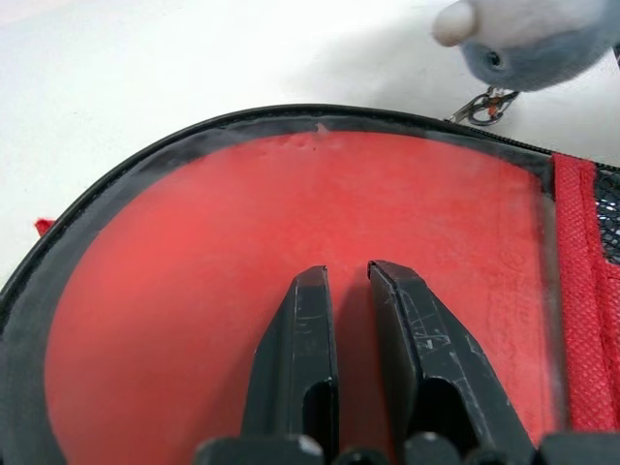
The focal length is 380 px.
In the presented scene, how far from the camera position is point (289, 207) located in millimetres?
130

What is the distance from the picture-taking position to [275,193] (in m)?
0.134

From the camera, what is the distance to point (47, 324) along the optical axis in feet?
0.353

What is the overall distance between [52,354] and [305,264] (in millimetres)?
73

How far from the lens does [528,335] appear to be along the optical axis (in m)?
0.098

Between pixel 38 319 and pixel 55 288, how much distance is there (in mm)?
10

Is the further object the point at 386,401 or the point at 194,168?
the point at 194,168

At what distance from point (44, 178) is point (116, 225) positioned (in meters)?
0.092

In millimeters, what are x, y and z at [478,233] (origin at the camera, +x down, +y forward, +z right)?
(0, 119, 52)

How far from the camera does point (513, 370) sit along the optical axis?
0.092 m

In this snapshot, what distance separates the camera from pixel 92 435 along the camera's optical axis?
3.47 inches

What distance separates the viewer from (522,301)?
0.343 feet

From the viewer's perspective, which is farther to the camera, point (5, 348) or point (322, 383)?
point (5, 348)

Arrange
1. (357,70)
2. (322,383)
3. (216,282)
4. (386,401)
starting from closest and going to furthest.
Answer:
1. (322,383)
2. (386,401)
3. (216,282)
4. (357,70)

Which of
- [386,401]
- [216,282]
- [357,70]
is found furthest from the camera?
[357,70]

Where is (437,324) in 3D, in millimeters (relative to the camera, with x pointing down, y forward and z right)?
(17, 72, 24)

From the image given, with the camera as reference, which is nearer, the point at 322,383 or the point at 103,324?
the point at 322,383

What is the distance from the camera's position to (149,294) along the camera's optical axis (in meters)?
0.110

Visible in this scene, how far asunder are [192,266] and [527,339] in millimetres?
95

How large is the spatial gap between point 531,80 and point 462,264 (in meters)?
0.078

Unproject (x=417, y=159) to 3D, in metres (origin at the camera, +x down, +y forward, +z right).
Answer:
(-0.027, 0.138, 0.039)

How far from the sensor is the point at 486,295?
108 millimetres
